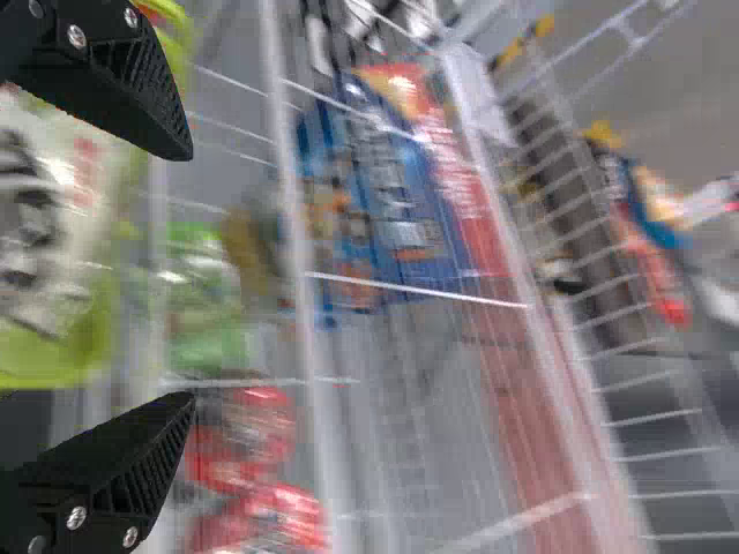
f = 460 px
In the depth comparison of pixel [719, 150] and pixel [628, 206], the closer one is pixel [628, 206].
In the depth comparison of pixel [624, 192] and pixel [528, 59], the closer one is pixel [624, 192].
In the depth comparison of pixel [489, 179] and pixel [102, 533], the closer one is pixel [102, 533].
